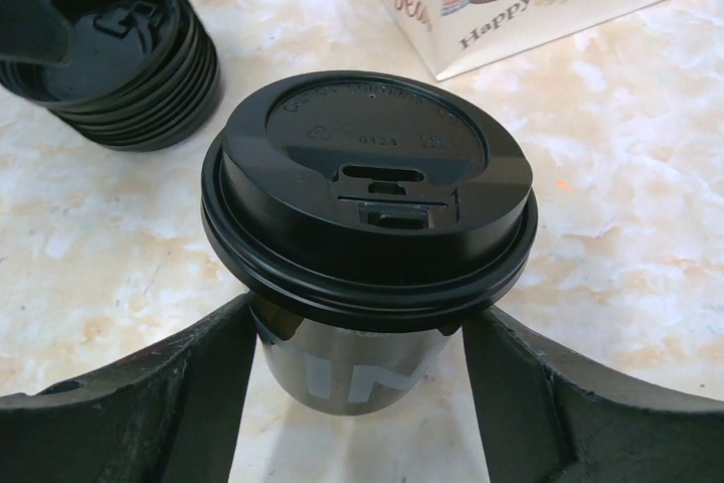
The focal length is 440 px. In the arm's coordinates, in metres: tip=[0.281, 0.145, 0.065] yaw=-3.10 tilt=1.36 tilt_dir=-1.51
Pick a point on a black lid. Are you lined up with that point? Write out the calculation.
Black lid: pixel (367, 176)
Going straight down, the gripper lands at: (360, 304)
Error right in the image ≈ 0.005 m
Error up in the image ≈ 0.012 m
Image right, in the arm's axes = (cos(yaw), sin(yaw)) = (cos(-3.10), sin(-3.10)) = (-0.999, -0.042)
Image up, in the arm's axes = (-sin(yaw), cos(yaw)) = (0.042, -0.999)
Move = error right × image right + error up × image up = 0.005 × (-0.999, -0.042) + 0.012 × (0.042, -0.999) = (-0.004, -0.012) m
Goal = tip + move = (0.281, 0.145) + (-0.004, -0.012) = (0.277, 0.133) m
Distance to move = √((-0.004)² + (-0.012)²) = 0.013 m
Lined up (within 0.02 m)? 0.013 < 0.02, so yes
